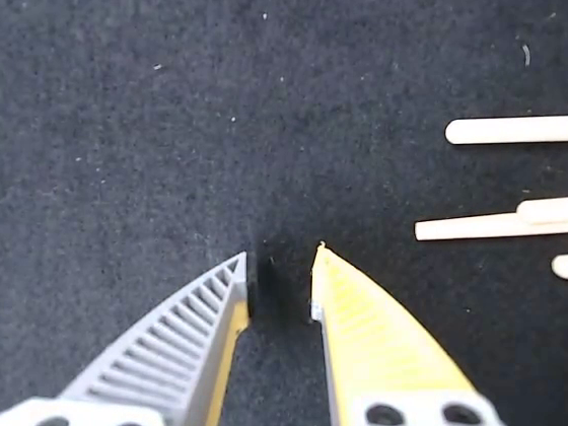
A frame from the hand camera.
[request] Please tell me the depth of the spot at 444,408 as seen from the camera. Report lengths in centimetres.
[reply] Measured from the camera, the spot at 444,408 is 7.3 centimetres away.
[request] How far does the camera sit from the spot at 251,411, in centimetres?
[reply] The spot at 251,411 lies at roughly 13.2 centimetres from the camera.
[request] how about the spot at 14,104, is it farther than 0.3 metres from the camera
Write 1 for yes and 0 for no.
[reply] 0
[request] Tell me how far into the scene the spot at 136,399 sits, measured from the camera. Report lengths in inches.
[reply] In this image, the depth of the spot at 136,399 is roughly 3.0 inches.
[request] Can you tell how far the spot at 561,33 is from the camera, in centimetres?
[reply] The spot at 561,33 has a depth from the camera of 11.2 centimetres.
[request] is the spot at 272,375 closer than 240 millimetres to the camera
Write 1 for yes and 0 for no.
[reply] 1
